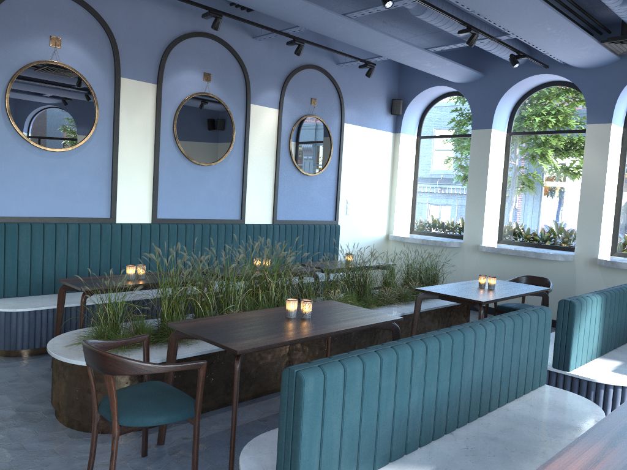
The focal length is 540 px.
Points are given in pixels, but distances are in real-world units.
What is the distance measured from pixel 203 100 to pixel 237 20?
3.25 ft

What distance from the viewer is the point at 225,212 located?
677cm

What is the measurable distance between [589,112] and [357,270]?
3888 millimetres

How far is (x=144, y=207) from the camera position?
6.00 metres

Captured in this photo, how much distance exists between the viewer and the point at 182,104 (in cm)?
618

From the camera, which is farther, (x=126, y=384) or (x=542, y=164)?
(x=542, y=164)

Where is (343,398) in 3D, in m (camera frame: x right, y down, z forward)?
(0.11, 0.62, 2.05)

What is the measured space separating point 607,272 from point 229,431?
17.7ft

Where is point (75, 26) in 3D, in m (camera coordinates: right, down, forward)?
(-2.33, -2.04, 5.31)

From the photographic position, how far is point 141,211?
598cm

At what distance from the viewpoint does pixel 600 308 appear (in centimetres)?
411

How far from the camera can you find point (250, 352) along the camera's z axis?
3.04 m

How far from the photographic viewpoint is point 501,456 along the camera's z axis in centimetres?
244

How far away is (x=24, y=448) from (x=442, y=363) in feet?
8.04

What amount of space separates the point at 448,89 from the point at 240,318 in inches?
254

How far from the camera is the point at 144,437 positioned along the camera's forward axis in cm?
313

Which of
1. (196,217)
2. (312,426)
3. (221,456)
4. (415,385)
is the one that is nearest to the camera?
(312,426)

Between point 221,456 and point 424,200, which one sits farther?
point 424,200

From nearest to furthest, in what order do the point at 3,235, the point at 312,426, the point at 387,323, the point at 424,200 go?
the point at 312,426
the point at 387,323
the point at 3,235
the point at 424,200

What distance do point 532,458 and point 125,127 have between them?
495cm

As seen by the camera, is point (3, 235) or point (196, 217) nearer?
point (3, 235)

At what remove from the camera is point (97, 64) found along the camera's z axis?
18.0 feet

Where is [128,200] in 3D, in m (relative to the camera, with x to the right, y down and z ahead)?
(-1.99, -0.37, 5.87)
